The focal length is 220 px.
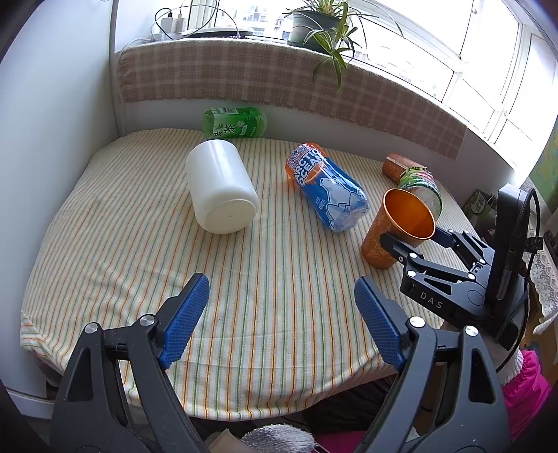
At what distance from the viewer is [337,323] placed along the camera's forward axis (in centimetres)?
19.6

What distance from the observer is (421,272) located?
15.1 cm

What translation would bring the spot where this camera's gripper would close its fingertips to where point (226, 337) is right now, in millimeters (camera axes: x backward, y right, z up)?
(-37, -47, -68)

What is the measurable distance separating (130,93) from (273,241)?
1.480 ft

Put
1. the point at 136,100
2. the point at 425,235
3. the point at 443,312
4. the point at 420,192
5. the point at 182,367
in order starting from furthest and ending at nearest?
the point at 136,100, the point at 420,192, the point at 425,235, the point at 182,367, the point at 443,312

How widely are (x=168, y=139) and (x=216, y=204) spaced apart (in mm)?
259

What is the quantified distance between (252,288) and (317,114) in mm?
384

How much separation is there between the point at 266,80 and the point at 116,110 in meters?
0.359

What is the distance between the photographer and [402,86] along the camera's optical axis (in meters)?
0.360

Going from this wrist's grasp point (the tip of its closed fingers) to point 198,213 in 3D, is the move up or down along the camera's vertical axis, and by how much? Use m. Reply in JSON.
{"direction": "up", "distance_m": 0.044}

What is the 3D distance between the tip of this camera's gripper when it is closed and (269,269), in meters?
0.094

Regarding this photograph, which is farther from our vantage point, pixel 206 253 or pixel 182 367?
pixel 206 253

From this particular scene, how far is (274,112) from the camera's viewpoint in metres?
0.411

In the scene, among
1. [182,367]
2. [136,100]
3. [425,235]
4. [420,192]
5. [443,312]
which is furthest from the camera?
[136,100]

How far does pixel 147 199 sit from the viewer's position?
0.247 meters

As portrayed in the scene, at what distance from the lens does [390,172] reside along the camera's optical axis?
396mm

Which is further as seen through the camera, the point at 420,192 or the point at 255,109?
the point at 255,109

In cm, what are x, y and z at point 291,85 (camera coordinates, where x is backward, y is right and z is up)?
(-36.9, 2.3, 27.7)

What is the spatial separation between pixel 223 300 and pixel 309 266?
10.1 centimetres

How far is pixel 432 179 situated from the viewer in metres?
0.299

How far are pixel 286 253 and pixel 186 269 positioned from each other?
0.364ft

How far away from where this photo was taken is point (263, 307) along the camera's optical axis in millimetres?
194

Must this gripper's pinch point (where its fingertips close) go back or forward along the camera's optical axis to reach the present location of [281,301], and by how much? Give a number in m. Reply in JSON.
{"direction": "forward", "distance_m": 0.072}

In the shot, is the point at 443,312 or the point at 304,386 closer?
the point at 443,312

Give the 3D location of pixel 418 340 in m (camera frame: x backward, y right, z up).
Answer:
(-0.057, 0.050, -0.043)

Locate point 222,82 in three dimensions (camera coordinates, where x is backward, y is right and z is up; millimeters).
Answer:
(-352, -115, 279)

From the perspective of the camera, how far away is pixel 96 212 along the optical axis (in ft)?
0.692
